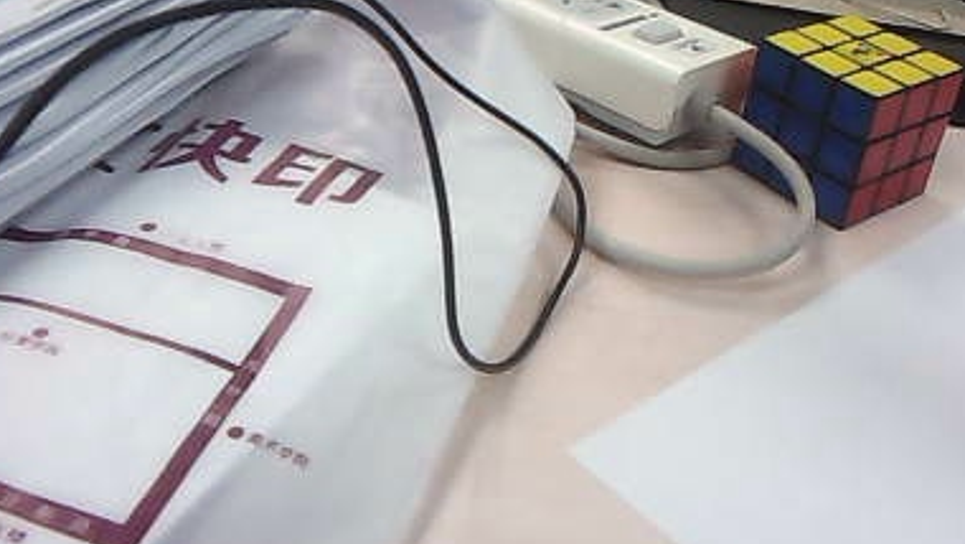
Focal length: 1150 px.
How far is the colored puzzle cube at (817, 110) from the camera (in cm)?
45.4
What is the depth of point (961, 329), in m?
0.397
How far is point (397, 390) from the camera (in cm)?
30.9
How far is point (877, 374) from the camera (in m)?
0.369
